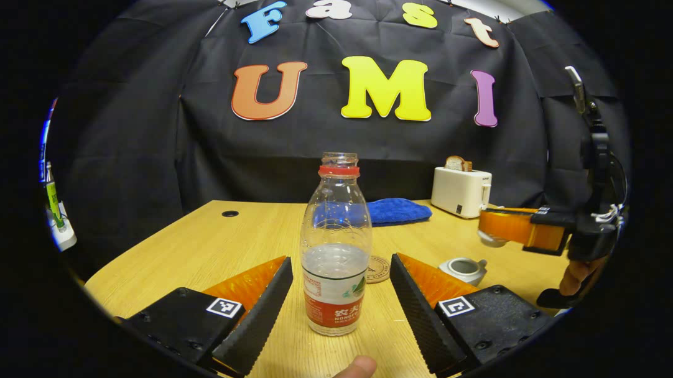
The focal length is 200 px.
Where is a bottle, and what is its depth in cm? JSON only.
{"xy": [336, 222], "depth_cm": 13.4}
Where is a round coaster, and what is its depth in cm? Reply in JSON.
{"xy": [378, 273], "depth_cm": 27.1}
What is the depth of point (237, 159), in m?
0.619
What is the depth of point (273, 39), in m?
0.600
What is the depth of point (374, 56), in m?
0.617
